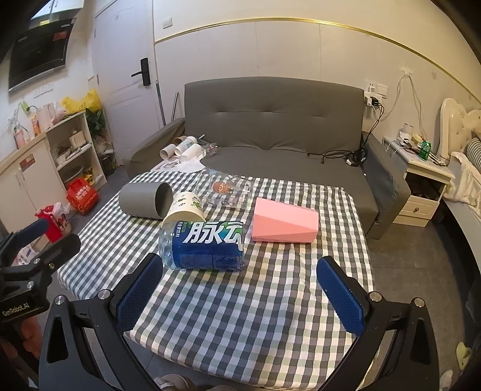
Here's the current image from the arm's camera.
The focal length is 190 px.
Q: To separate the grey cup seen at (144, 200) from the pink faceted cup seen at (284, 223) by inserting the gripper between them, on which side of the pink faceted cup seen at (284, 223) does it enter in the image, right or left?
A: left
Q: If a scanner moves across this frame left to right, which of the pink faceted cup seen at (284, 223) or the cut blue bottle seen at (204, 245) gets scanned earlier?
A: the cut blue bottle
